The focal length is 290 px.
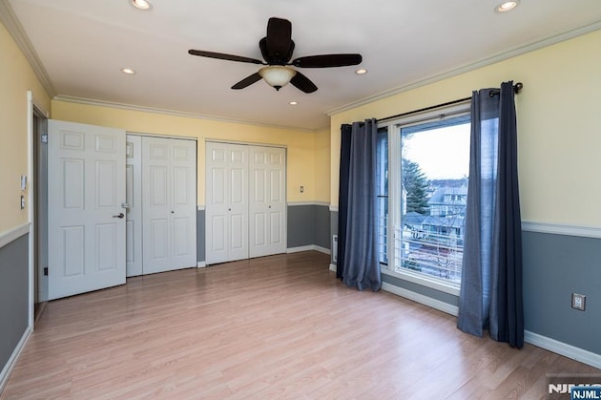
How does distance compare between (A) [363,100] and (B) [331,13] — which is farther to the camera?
(A) [363,100]

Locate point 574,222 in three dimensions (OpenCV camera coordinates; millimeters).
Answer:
(2149, 178, 2249)

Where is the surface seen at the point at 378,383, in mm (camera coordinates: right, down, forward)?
(535, 1260, 1982)

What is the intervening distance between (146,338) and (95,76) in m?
2.77

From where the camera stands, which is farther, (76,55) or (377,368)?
(76,55)

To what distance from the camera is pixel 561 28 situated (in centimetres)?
220

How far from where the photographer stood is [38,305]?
128 inches

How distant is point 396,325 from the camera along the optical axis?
2820 millimetres

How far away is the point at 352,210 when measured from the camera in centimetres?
394

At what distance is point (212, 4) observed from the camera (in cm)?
195

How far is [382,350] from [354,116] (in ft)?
9.93

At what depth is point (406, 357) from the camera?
2.29 m

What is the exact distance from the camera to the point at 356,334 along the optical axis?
264 cm

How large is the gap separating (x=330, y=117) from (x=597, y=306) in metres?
3.94

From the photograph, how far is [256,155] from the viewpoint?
5427 millimetres

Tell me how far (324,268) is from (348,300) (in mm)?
1373

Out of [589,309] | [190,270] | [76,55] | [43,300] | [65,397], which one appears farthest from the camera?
[190,270]

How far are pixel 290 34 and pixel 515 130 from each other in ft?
6.70

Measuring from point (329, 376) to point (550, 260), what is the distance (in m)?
2.04

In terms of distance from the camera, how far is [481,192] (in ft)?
8.77

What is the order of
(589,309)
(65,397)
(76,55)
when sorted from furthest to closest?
(76,55) > (589,309) > (65,397)

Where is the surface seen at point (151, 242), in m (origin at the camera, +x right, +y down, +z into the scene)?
(-2.32, 0.66, 4.47)

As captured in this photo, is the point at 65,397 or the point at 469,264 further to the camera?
the point at 469,264
